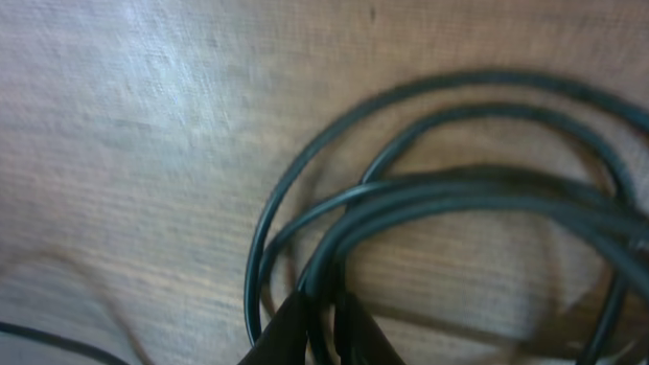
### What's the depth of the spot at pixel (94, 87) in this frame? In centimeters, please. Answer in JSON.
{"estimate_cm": 10.8}

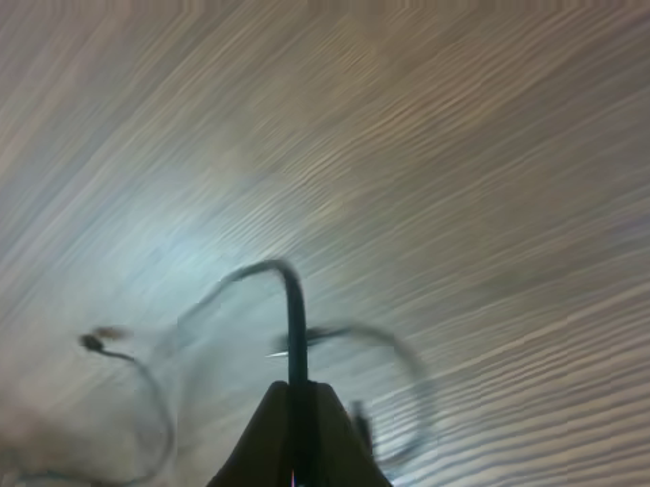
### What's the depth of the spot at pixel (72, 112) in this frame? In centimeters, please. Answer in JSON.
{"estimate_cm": 33.9}

